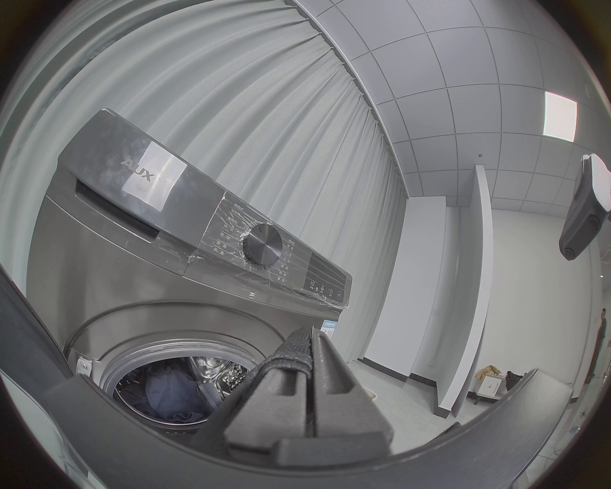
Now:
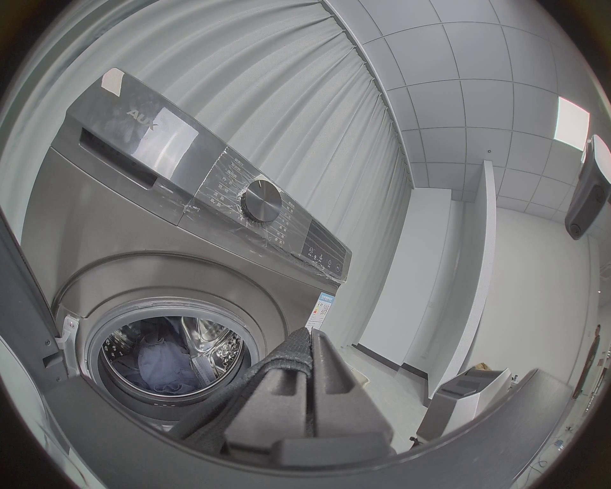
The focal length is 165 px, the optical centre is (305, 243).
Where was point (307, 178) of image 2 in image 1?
[304, 199]
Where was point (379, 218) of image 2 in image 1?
[377, 231]
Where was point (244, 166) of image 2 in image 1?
[243, 210]
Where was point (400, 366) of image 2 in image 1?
[408, 376]
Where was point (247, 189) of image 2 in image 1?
[248, 234]
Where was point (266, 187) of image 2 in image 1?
[267, 231]
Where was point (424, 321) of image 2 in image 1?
[429, 329]
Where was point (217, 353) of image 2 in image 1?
[223, 379]
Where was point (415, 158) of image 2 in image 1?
[408, 169]
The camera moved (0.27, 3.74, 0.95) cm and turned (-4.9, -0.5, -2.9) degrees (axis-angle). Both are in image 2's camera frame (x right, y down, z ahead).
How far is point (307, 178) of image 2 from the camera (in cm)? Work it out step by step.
In image 1: (304, 199)
Lens distortion: small
Without the rotation = (304, 199) rotated by (4.9, 0.5, 2.9) degrees = (308, 184)
Shift in y = 184 - 178 = 6 px, too small to triangulate
Depth: about 96.7 cm
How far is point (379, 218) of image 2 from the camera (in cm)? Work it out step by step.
In image 1: (377, 231)
Lens distortion: small
Without the rotation = (377, 231) rotated by (4.9, 0.5, 2.9) degrees = (380, 220)
Shift in y = 220 - 218 = 2 px, too small to triangulate
Depth: about 178.2 cm
